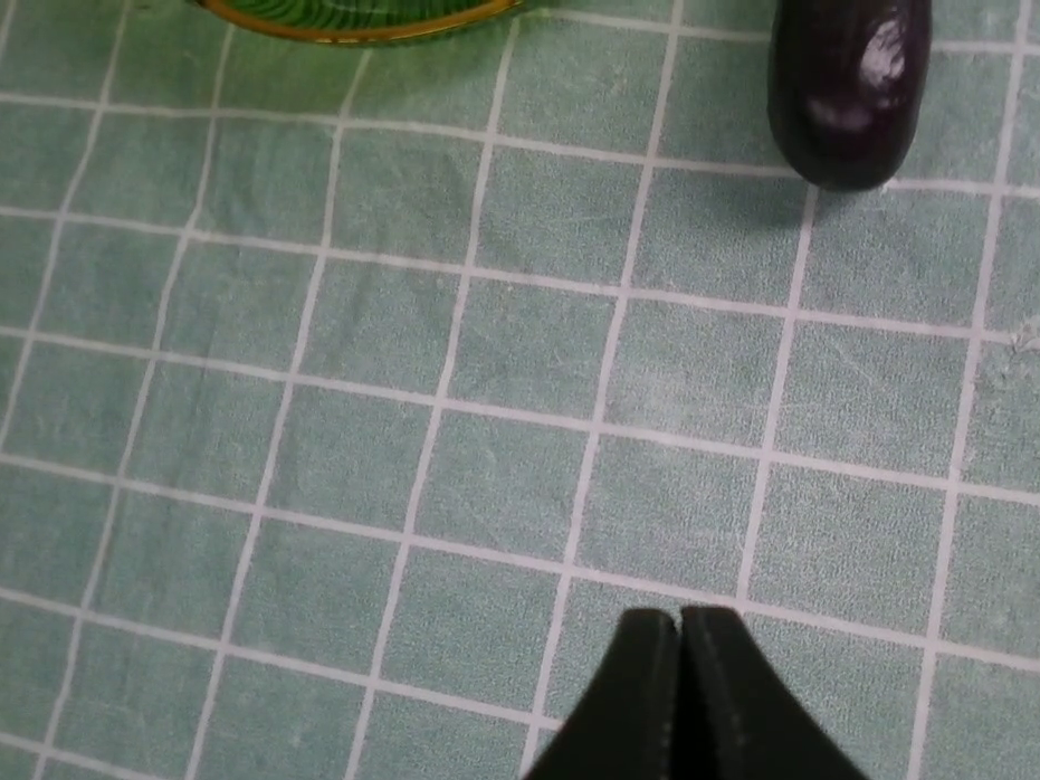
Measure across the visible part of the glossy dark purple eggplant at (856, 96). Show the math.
Real span ~ 3.9 cm
Endpoints: (767, 96), (923, 96)
Span in the image = 923 - 767 = 156 px
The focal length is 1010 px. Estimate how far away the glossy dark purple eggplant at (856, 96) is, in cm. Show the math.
Depth = focal length * real span / span in the image = 1010 * 3.9 / 156 = 25.2 cm
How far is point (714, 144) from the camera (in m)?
0.29
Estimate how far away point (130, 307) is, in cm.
31.9
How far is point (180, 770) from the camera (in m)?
0.29
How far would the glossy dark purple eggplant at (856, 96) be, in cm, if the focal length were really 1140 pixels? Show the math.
Depth = focal length * real span / span in the image = 1140 * 3.9 / 156 = 28.5 cm
